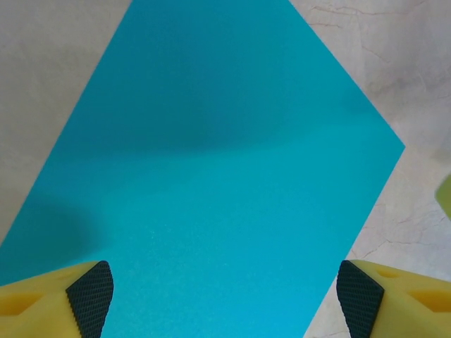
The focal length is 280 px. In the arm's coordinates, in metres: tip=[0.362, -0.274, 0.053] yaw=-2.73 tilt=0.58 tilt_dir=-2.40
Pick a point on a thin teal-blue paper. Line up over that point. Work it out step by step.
Thin teal-blue paper: at (220, 165)
Going straight down, the gripper lands at: (183, 234)
Offset right in the picture ~ 0.018 m
Offset up in the picture ~ 0.028 m
Picture right, in the arm's axes = (cos(yaw), sin(yaw)) = (cos(-2.73), sin(-2.73)) = (-0.916, -0.400)
Picture up, in the arm's axes = (-sin(yaw), cos(yaw)) = (0.400, -0.916)
Move = offset right * picture right + offset up * picture up = 0.018 * (-0.916, -0.400) + 0.028 * (0.400, -0.916) = (-0.005, -0.033) m
New position = tip + move = (0.362, -0.274) + (-0.005, -0.033) = (0.357, -0.307) m
Distance to move = sqrt((-0.005)**2 + (-0.033)**2) = 0.033 m
Lined up before moving (within 0.02 m)? 0.033 >= 0.02, so no
